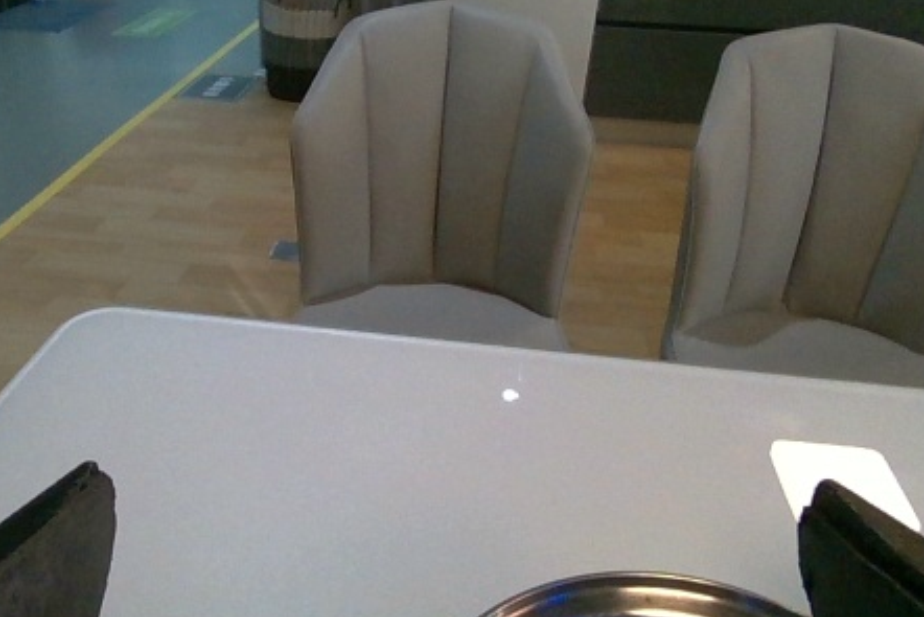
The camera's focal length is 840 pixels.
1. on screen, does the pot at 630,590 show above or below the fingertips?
below
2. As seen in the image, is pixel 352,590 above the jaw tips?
nope
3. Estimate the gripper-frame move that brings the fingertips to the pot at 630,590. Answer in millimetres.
104 mm to the right, 217 mm down, 182 mm forward
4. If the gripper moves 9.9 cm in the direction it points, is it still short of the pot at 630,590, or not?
yep
